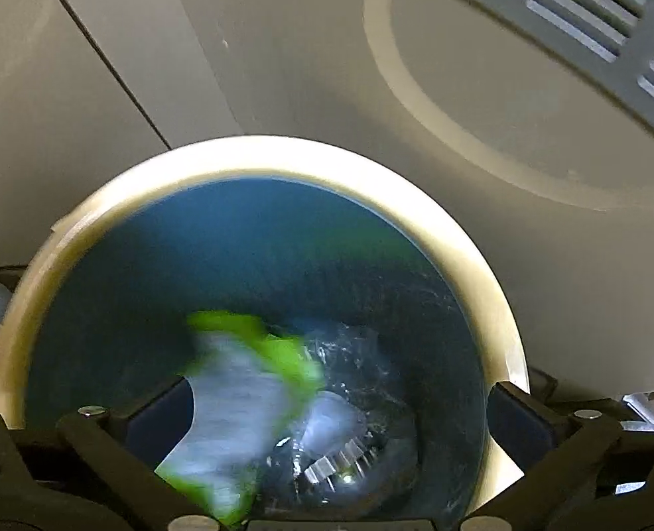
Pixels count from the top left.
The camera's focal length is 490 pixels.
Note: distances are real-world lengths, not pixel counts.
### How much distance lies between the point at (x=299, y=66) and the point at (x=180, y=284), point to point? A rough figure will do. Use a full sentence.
The Euclidean distance from the point at (x=299, y=66) to the point at (x=180, y=284) measures 178 mm.

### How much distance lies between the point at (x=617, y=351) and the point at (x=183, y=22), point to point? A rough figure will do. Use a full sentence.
The Euclidean distance from the point at (x=617, y=351) to the point at (x=183, y=22) measures 365 mm.

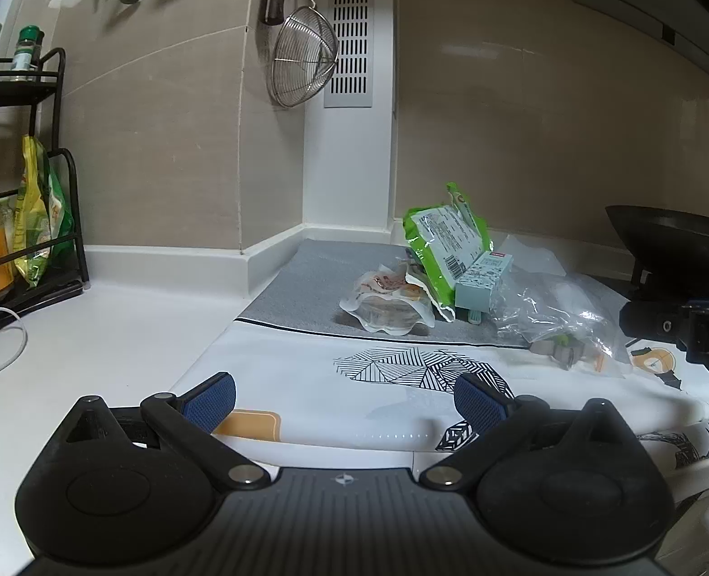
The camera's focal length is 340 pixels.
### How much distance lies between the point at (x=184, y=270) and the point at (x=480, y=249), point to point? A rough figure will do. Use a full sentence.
The Euclidean distance from the point at (x=184, y=270) to the point at (x=480, y=249) measures 377 mm.

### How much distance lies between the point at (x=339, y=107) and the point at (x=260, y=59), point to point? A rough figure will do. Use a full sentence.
The Euclidean distance from the point at (x=339, y=107) to the point at (x=260, y=59) measures 196 mm.

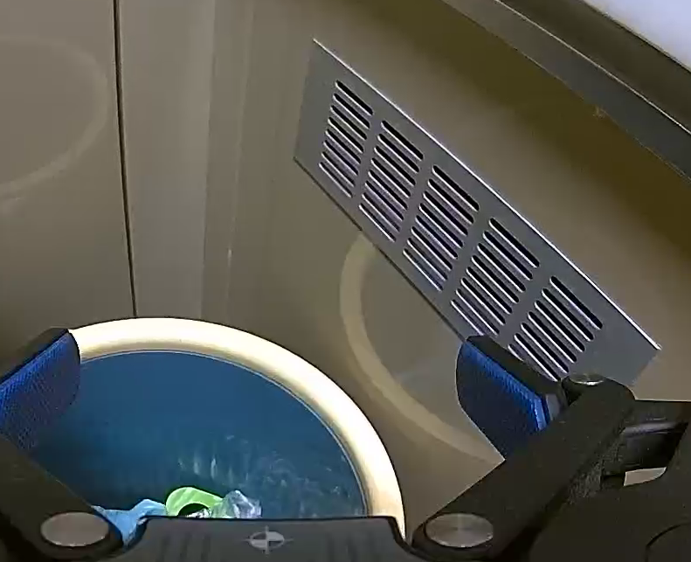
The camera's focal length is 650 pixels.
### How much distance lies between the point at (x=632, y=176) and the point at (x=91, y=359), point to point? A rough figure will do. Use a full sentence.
The Euclidean distance from the point at (x=632, y=176) to the point at (x=91, y=359) measures 353 mm.

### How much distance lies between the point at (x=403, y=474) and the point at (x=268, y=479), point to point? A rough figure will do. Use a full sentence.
The Euclidean distance from the point at (x=403, y=474) to the point at (x=268, y=479) measures 136 mm.

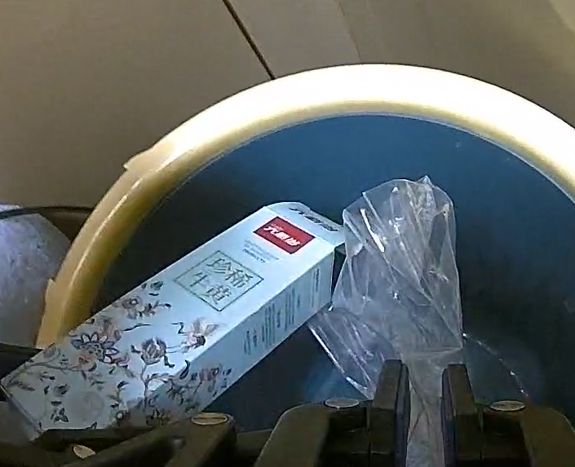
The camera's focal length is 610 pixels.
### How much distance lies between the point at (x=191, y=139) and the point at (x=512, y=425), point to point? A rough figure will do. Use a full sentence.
The Euclidean distance from the point at (x=191, y=139) to the point at (x=512, y=425) measures 227 mm.

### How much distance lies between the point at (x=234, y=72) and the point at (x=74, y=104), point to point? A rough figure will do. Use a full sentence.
The Euclidean distance from the point at (x=234, y=72) to the point at (x=74, y=104) measures 117 mm.

